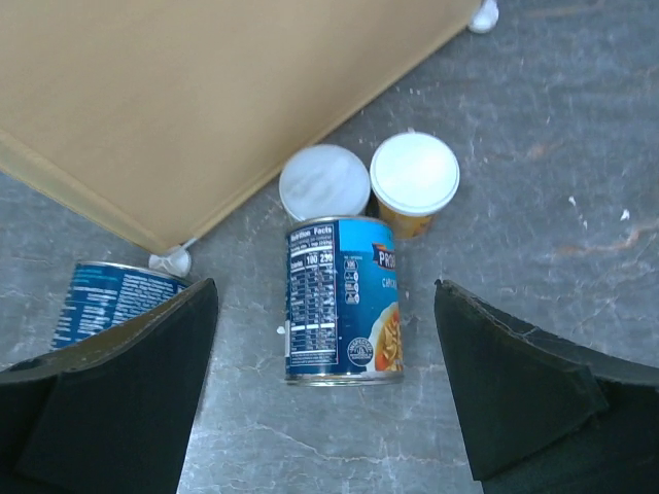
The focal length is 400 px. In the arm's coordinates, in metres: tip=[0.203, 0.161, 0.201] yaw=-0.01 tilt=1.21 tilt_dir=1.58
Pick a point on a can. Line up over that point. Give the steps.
Can: at (344, 339)
Going straight down, the gripper lands at: (333, 330)
Error right in the picture ≈ 0.007 m
Error up in the picture ≈ -0.006 m
Picture right, in the arm's axes = (cos(yaw), sin(yaw)) = (cos(-0.01), sin(-0.01)) = (1.000, -0.010)
Picture up, in the arm's axes = (-sin(yaw), cos(yaw)) = (0.010, 1.000)
Move = error right × picture right + error up × picture up = 0.007 × (1.000, -0.010) + (-0.006) × (0.010, 1.000) = (0.007, -0.006) m
New position = tip + move = (0.203, 0.161) + (0.007, -0.006) = (0.210, 0.155) m
Length of the move = √(0.007² + (-0.006)²) = 0.009 m
Lined up already (within 0.02 m)? 0.009 < 0.02, so yes
